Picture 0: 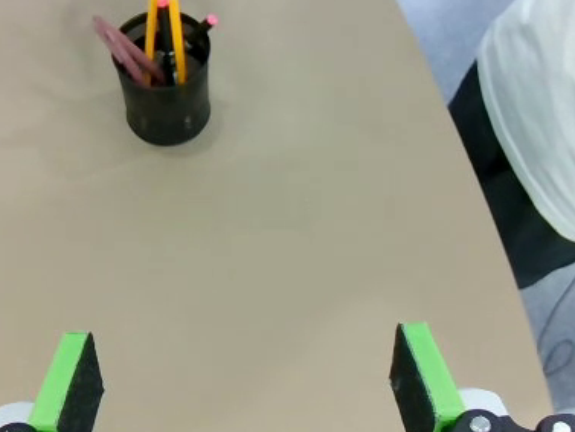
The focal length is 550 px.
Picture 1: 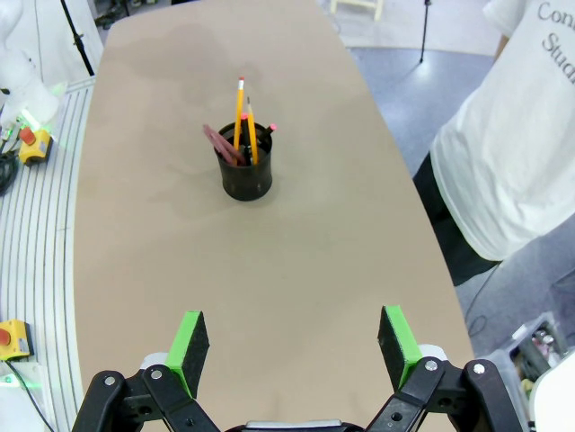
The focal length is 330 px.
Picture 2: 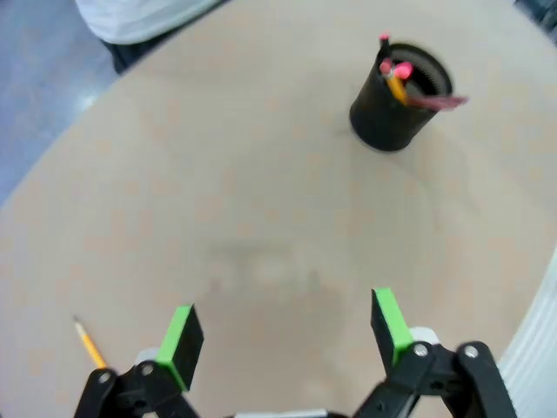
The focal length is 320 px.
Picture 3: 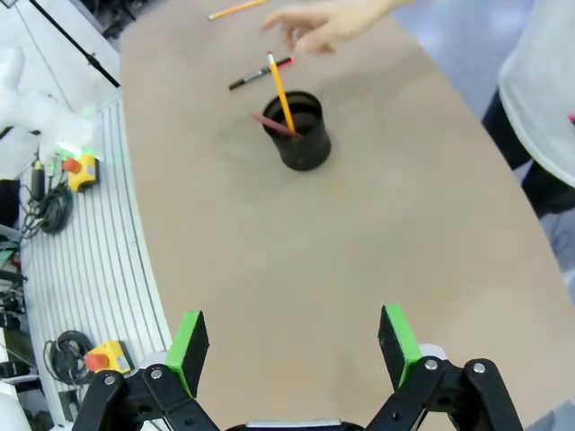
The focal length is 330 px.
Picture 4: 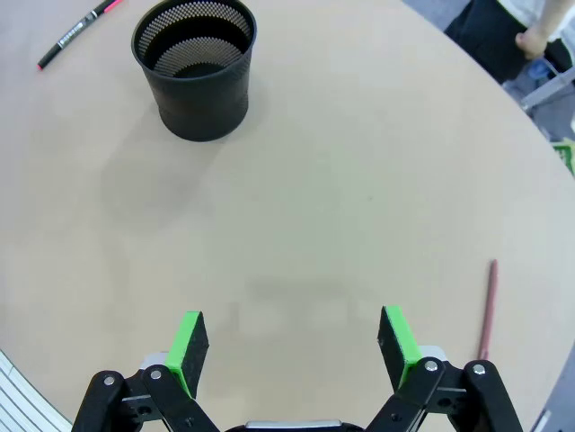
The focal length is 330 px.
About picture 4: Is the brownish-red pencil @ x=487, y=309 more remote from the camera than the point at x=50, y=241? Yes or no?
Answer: yes
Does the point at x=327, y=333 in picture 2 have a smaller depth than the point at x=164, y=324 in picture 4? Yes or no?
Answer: no
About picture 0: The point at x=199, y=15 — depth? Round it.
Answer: 22 inches
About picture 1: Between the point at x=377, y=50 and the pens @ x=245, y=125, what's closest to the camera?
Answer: the pens @ x=245, y=125
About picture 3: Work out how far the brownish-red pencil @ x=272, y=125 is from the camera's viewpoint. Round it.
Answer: 16 inches
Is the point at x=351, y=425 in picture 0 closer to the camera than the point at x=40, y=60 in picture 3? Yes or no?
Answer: yes
